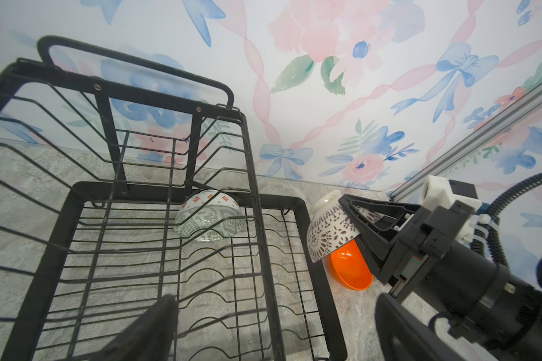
In the pointing direction, the distance still to close between the jaws and the brown-latticed white ceramic bowl at pixel (333,230) is 12.4 centimetres.
Lining my fingers up with the brown-latticed white ceramic bowl at pixel (333,230) takes a sideways move of 6.6 centimetres right.
